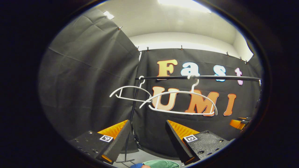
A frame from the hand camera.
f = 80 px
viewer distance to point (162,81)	87.6 centimetres.
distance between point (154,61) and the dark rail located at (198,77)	84.1 centimetres.
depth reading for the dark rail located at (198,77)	27.2 centimetres.
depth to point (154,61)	102.1 centimetres.
